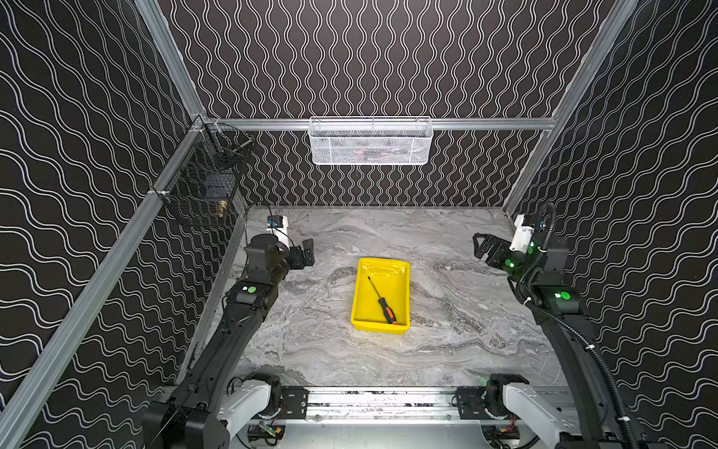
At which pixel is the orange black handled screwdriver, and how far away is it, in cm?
(389, 313), 89.5 cm
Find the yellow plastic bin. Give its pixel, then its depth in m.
(391, 279), 1.007 m
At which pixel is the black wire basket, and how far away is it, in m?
(201, 190), 0.954 m
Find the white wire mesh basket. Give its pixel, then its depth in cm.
(382, 141), 61.6 cm
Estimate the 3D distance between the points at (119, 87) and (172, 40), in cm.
24.9
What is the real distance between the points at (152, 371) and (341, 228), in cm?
74.2
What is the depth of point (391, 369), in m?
0.821
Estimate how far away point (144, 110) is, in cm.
70.6
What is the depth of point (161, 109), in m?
0.773
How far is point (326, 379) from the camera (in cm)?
80.4
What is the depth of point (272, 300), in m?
0.582
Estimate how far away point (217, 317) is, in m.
0.922
